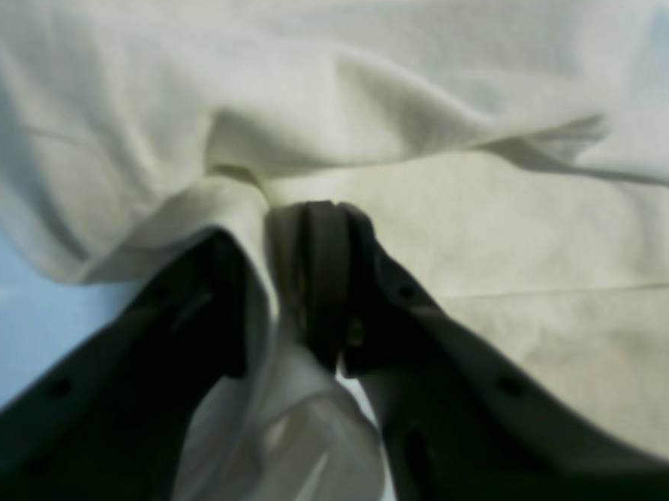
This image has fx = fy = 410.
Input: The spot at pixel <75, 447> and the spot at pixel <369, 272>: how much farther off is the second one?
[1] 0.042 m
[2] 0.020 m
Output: [1]
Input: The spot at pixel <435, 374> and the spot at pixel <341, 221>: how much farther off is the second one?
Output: 0.026 m
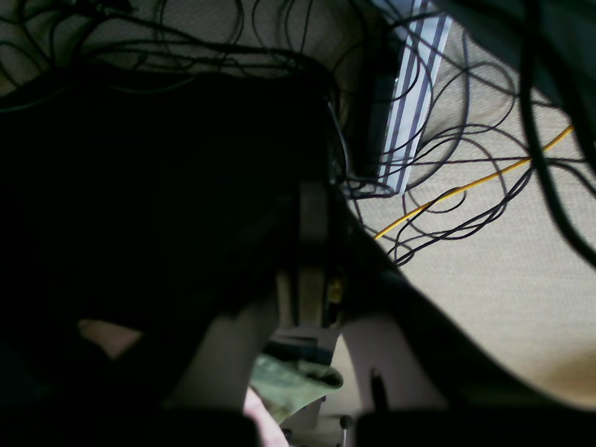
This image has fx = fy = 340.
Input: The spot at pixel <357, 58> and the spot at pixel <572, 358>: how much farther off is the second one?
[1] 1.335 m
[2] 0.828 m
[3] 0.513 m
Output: [3]
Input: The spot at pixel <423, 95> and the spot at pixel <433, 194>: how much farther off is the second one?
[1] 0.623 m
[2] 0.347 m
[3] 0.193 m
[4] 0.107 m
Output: [3]
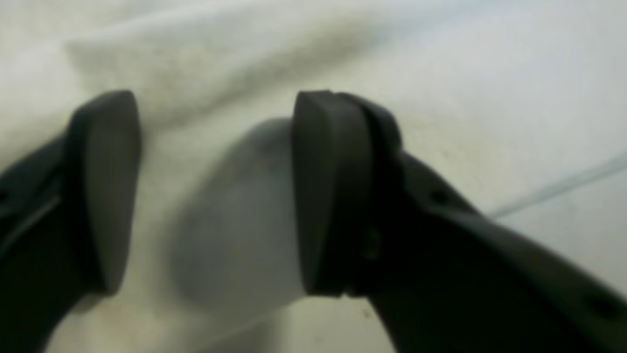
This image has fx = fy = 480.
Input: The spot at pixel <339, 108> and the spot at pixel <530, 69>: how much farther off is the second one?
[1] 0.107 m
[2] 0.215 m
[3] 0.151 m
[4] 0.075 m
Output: [4]
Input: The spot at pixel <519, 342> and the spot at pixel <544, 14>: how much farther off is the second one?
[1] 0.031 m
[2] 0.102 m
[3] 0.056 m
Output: [2]
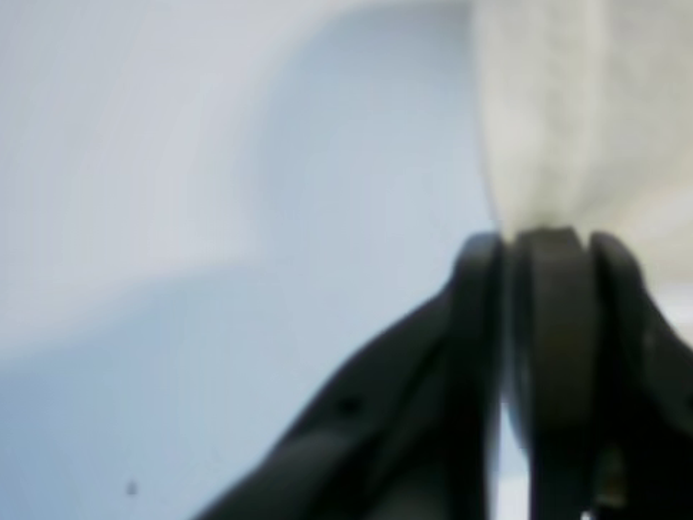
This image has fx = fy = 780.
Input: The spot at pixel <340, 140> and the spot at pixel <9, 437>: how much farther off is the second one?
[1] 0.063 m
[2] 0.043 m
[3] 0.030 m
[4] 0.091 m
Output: [3]
